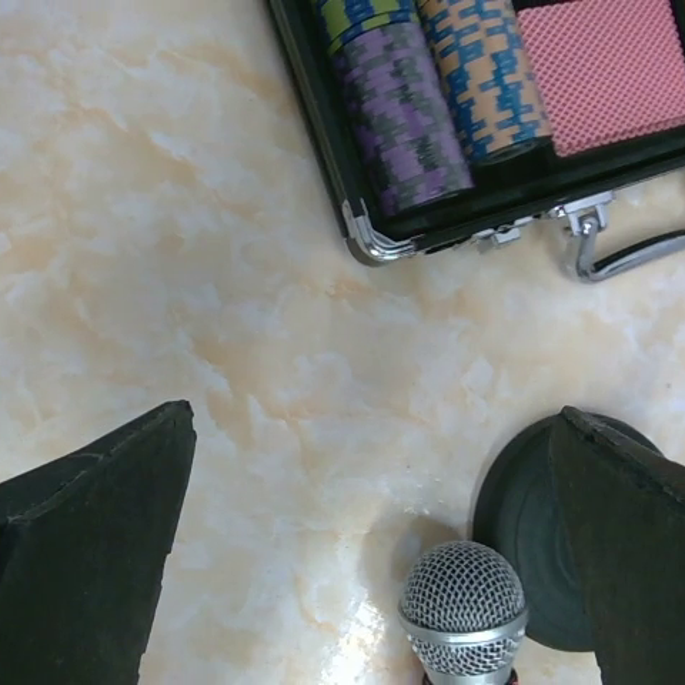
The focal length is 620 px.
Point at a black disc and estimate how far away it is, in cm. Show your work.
Pixel: (517, 517)
Edges: (510, 442), (541, 643)
Size in pixels = √((541 − 510)² + (643 − 442)²) = 203 px
True size ≈ 9.1 cm
Depth = focal length × true size / size in pixels = 620 × 9.1 / 203 = 27.8 cm
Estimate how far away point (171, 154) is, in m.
0.250
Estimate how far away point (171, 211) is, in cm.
24.9
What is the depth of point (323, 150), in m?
0.240
